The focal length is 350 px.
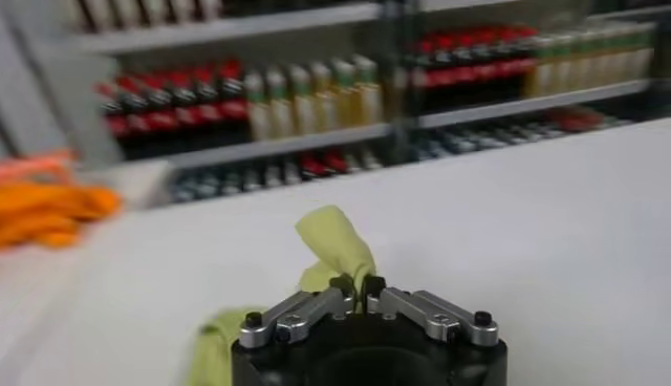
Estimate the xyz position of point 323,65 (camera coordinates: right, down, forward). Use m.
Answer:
(-0.041, -0.444, 1.155)

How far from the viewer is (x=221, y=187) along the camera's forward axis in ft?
3.964

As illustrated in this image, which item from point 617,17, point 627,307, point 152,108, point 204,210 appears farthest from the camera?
point 617,17

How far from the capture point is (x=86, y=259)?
0.511 meters

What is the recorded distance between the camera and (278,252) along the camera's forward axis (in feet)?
1.561

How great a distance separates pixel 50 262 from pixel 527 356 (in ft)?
2.089

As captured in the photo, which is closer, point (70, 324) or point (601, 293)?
point (601, 293)

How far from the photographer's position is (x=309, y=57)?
4.308 feet

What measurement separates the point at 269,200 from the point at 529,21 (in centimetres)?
142.6

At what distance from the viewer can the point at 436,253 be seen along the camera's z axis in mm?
436

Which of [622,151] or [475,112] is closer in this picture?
[622,151]

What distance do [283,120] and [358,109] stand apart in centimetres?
24.7

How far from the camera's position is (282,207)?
0.583m

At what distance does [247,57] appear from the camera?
1.281m

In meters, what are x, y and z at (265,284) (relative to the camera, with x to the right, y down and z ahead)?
(-0.085, 0.105, 0.421)

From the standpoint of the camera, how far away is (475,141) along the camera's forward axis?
130.4 cm

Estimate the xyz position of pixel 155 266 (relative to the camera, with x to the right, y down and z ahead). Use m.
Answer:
(-0.249, 0.095, 0.476)

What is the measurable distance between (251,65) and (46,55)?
59.9 centimetres

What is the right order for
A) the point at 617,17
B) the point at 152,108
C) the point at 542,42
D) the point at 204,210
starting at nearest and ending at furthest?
the point at 204,210 < the point at 152,108 < the point at 542,42 < the point at 617,17

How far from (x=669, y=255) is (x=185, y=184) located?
1237 millimetres

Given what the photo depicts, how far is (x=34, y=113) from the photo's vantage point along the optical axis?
146.1cm

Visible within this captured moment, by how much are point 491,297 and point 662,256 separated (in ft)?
0.692
